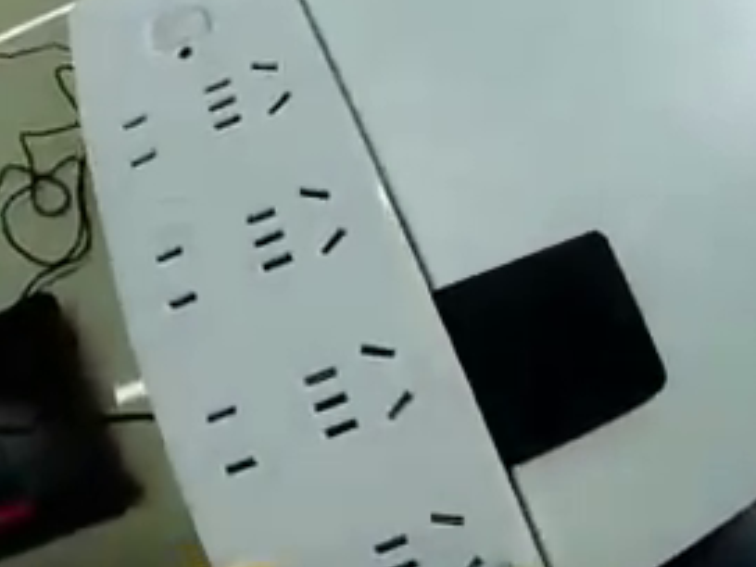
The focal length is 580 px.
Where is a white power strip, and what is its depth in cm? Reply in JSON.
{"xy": [332, 457], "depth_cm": 12.8}
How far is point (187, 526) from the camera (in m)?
0.815
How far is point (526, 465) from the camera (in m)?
0.145
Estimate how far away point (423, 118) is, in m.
0.166
